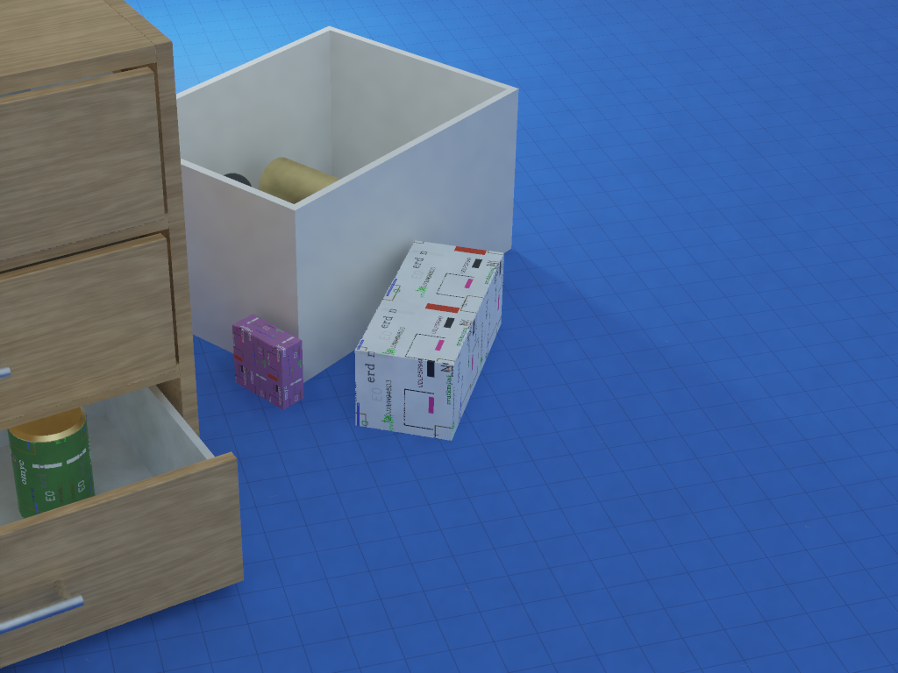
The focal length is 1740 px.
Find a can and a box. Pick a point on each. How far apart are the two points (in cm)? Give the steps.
Can: at (52, 462), depth ≈ 164.1 cm
Box: at (268, 361), depth ≈ 187.7 cm
Difference in the image plane ≈ 20.1 cm
Depth difference = 187.7 - 164.1 = 23.6 cm
Straight-line distance = √(difference in the image plane² + depth difference²) = √(20.1² + 23.6²) = 31.0 cm
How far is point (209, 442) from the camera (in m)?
1.842
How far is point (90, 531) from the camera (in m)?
1.505
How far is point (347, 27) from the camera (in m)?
2.805
